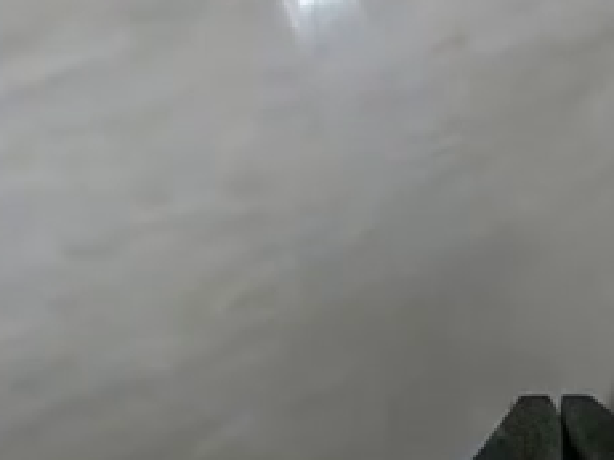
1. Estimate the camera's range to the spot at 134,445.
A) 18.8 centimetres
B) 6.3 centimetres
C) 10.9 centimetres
A
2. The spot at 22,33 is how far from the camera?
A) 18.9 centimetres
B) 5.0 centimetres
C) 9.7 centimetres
A
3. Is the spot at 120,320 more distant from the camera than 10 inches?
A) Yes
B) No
B
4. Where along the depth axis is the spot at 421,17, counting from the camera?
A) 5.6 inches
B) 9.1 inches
B
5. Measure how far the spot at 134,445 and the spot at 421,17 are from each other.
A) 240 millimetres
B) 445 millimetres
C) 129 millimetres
C
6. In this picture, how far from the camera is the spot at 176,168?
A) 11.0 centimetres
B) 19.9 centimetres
B
